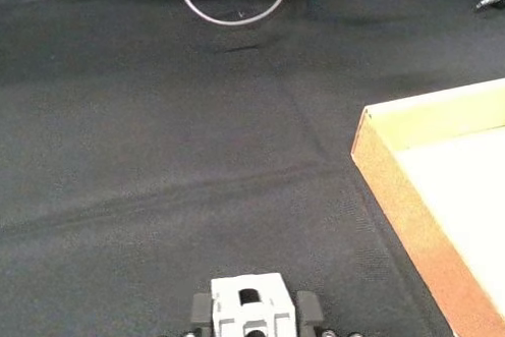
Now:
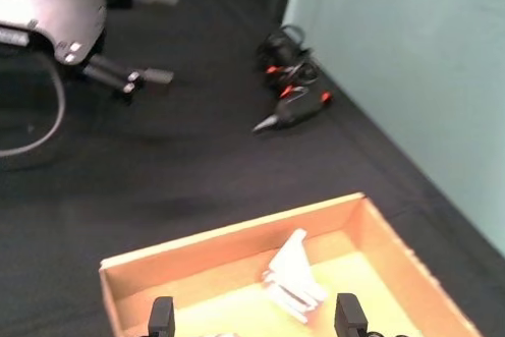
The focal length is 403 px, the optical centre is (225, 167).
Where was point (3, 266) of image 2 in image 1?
[248, 126]
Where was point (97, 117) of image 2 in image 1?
[300, 3]
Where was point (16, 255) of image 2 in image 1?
[257, 118]
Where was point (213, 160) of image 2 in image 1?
[433, 39]
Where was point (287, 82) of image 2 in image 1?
out of view
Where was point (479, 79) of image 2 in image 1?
out of view
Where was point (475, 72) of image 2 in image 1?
out of view
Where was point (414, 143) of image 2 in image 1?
out of view
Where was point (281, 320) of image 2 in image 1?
out of view
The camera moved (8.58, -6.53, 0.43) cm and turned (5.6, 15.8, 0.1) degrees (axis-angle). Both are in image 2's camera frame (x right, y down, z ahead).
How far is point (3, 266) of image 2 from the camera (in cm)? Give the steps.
In image 1: (248, 126)
Lens distortion: small
Corrected for the turn = (248, 126) rotated by (-5.6, -15.8, -0.1) degrees = (135, 165)
Parallax in x = 135 - 3 = 132 px
Pixels from centre = 135 - 225 = -90 px
Depth = (focal length * move right - pixels from centre * move ahead) / parallax = (403 * 8.58 - (-90) * 0.43) / 132 = (3457.74 - (-38.7)) / 132 = 3496.44 / 132 = 26.5 cm
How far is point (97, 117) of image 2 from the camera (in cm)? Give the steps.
In image 1: (300, 3)
Lens distortion: small
Corrected for the turn = (300, 3) rotated by (-5.6, -15.8, -0.1) degrees = (187, 49)
Parallax in x = 187 - 97 = 90 px
Pixels from centre = 187 - 225 = -38 px
Depth = (focal length * move right - pixels from centre * move ahead) / parallax = (403 * 8.58 - (-38) * 0.43) / 90 = (3457.74 - (-16.34)) / 90 = 3474.08 / 90 = 38.6 cm
